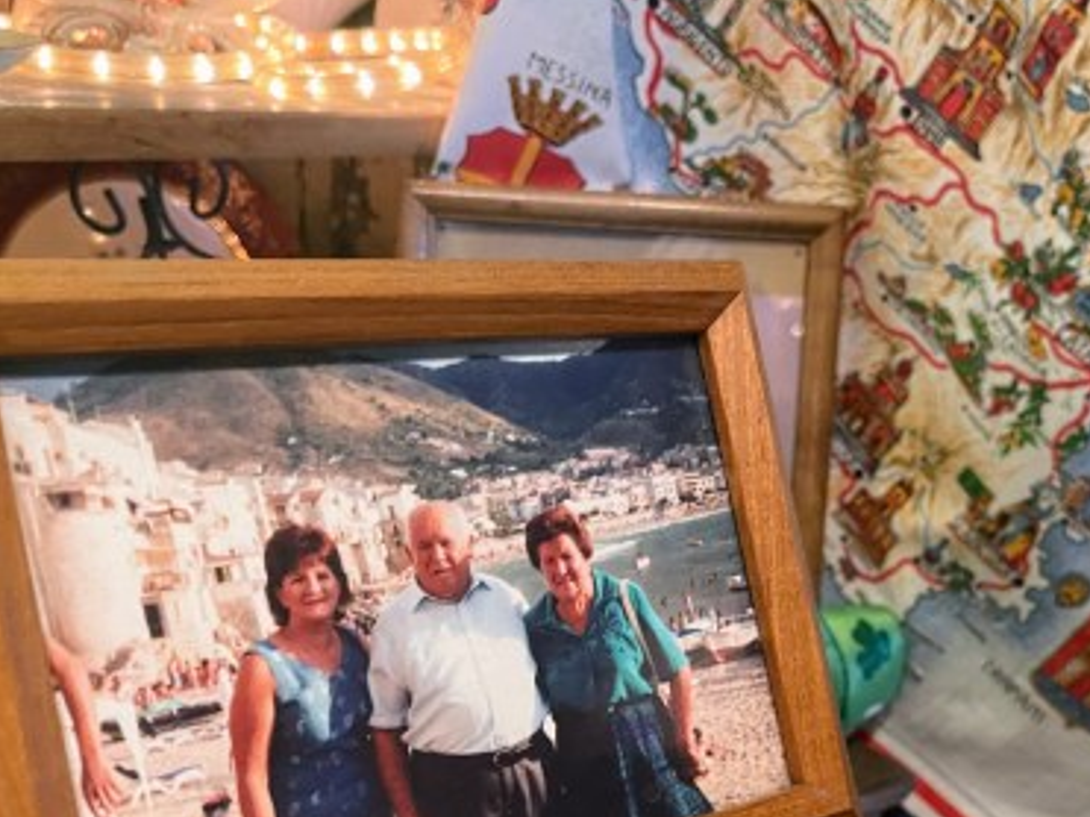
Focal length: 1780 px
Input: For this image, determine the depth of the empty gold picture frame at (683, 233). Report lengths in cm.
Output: 62.3 centimeters
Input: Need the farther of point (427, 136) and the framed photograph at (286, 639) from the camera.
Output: point (427, 136)
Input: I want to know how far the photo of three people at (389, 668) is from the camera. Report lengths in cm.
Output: 42.2 centimeters
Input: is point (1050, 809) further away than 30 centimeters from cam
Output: yep
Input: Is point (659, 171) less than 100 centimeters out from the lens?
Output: yep
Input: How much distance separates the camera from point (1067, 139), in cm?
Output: 61.1 centimeters
